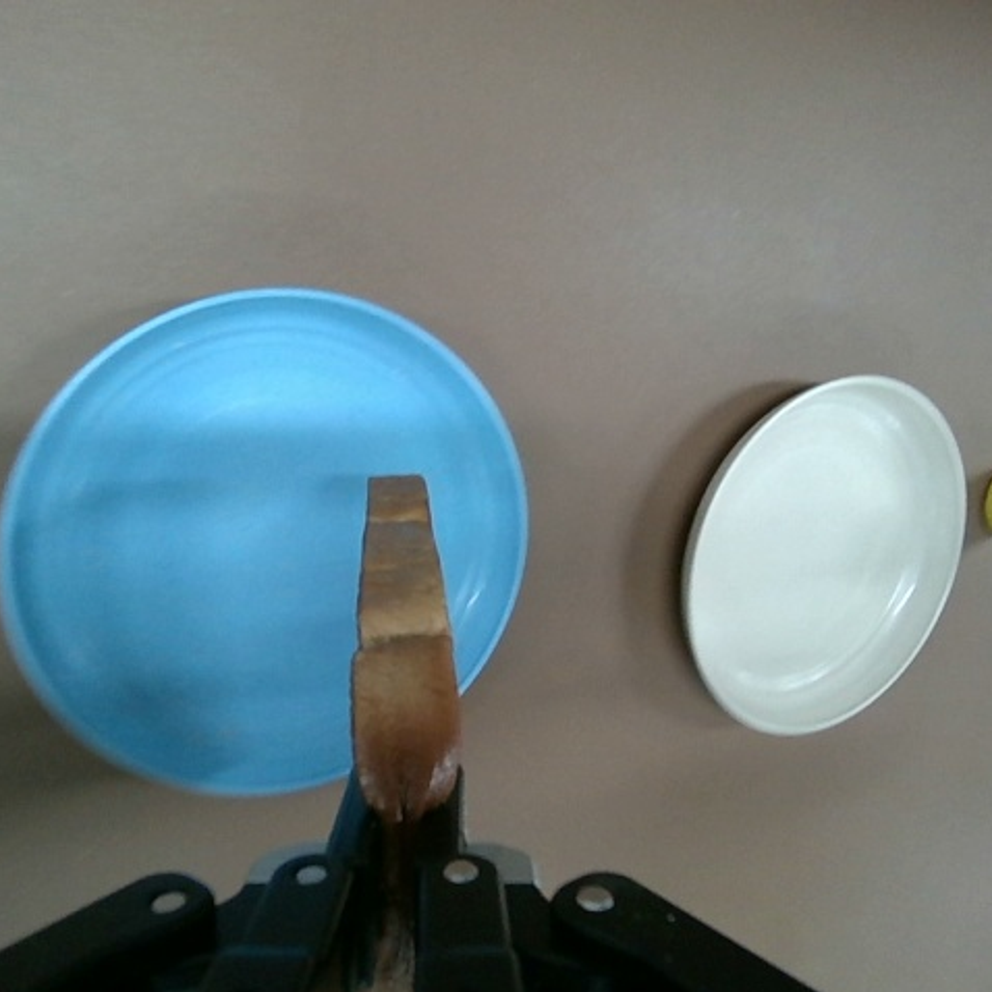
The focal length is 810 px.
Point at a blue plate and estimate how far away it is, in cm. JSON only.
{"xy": [183, 513], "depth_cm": 30.6}
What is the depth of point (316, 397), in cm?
31.8
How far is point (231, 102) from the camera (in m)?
0.289
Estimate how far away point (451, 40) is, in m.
0.315
